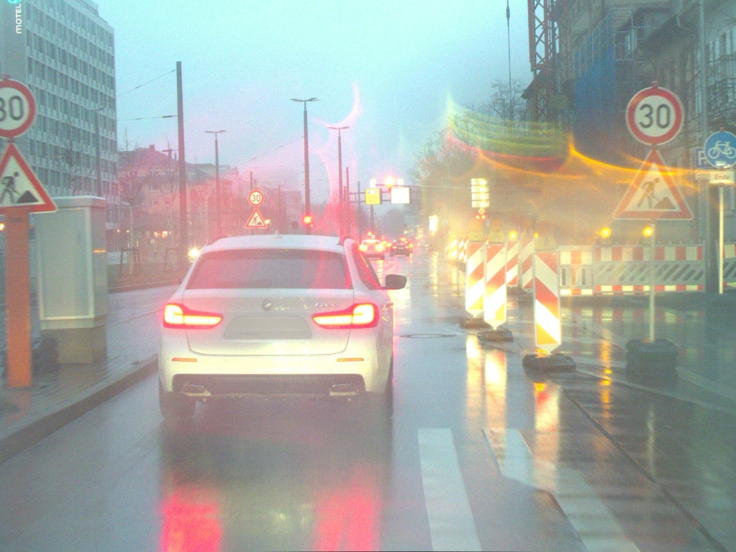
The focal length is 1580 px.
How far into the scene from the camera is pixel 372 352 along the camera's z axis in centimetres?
1118

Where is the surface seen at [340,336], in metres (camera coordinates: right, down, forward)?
(-0.20, 0.42, 11.20)

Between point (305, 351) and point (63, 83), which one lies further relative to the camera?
point (63, 83)

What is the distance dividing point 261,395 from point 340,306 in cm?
84

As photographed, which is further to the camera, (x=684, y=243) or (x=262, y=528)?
(x=684, y=243)

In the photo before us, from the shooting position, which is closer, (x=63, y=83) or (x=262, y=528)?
(x=262, y=528)

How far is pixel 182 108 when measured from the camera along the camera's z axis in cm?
1598

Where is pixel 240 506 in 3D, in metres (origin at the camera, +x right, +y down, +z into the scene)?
(-0.90, 1.61, 11.10)

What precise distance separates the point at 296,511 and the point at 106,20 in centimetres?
671

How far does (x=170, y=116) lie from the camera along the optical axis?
16.1 m

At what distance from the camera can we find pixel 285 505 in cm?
1106

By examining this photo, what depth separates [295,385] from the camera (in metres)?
11.1

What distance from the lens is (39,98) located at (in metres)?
15.8

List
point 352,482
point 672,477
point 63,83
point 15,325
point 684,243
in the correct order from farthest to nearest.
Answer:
point 684,243, point 672,477, point 63,83, point 15,325, point 352,482

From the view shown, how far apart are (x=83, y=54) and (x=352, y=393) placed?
626 centimetres

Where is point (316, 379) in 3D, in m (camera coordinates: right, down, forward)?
(-0.36, 0.73, 11.14)

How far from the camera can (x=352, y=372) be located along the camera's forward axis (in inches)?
438

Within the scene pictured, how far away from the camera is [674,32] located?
25.2 meters

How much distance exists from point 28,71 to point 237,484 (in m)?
6.35

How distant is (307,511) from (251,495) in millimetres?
423

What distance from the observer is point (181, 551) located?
11.1 m

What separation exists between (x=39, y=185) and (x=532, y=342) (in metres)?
5.47

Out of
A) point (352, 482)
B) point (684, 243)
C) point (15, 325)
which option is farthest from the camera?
point (684, 243)
